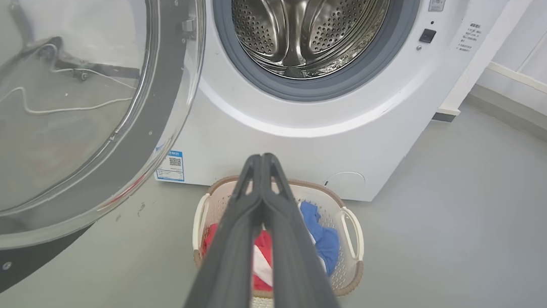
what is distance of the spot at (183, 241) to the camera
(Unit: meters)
0.568 meters
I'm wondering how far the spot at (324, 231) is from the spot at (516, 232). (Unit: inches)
28.7 inches
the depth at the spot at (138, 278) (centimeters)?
49.8 centimeters
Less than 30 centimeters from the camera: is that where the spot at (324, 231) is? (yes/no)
No
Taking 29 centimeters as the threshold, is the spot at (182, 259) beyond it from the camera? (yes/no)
Yes
